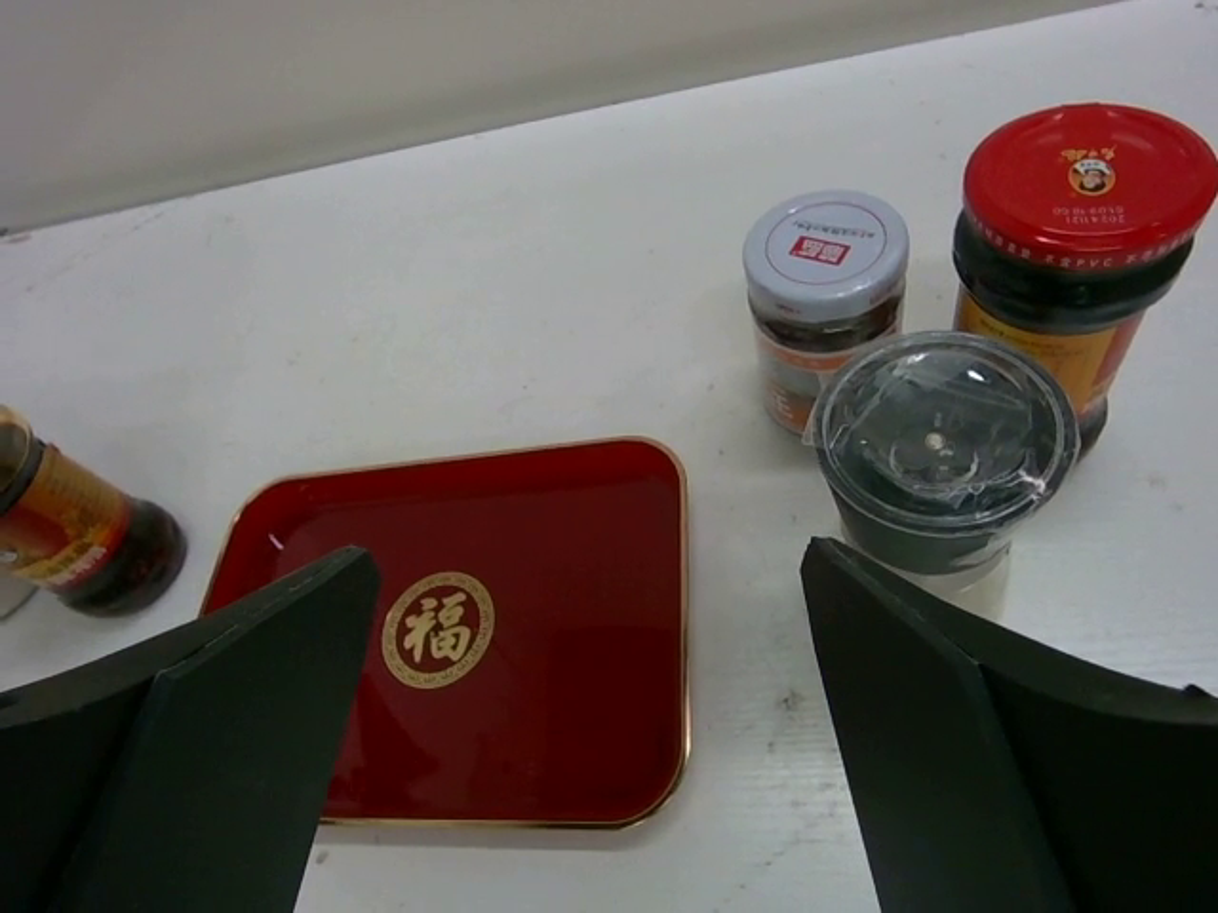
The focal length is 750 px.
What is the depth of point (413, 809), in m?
0.301
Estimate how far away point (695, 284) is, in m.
0.420
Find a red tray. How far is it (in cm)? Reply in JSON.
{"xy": [522, 699], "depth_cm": 31.4}
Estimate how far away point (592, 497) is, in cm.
35.8
